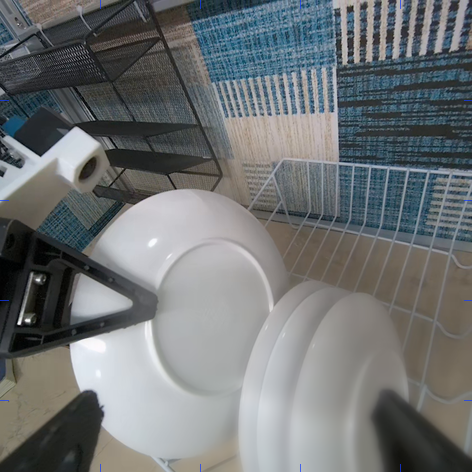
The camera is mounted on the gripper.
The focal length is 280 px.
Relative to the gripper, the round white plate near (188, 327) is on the left.
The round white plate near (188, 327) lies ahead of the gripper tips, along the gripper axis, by 9.9 cm.
